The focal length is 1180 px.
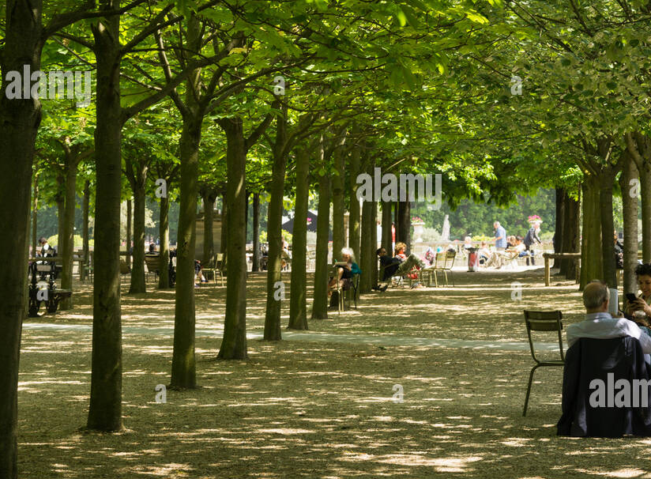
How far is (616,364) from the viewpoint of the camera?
10103mm

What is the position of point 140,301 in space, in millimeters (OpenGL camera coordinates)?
(-4777, -1601, -30924)

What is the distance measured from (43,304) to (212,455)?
701 inches

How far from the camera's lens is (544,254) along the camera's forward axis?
122ft

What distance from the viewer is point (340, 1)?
10418mm

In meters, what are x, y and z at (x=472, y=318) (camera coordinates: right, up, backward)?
(3.14, -1.68, -25.05)

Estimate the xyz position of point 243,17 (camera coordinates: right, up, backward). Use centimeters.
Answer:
(-59, 161, -860)

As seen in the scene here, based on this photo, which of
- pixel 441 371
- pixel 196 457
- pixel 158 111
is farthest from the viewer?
pixel 158 111

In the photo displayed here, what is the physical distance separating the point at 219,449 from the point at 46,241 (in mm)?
53077

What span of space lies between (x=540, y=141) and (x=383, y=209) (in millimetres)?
19764

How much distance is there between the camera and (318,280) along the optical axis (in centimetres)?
2419

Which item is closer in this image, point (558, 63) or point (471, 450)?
point (471, 450)

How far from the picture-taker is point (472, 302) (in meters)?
30.5

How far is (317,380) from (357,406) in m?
2.26

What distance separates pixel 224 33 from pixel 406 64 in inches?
127

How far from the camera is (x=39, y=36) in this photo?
7.90m

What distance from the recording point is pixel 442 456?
30.1 ft

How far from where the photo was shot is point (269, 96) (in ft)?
51.0

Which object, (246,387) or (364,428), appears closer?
(364,428)

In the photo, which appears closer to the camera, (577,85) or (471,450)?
(471,450)

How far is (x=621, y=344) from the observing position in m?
10.1

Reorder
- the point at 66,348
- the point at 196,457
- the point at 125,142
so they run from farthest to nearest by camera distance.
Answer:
the point at 125,142, the point at 66,348, the point at 196,457

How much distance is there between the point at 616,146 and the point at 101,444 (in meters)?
16.4
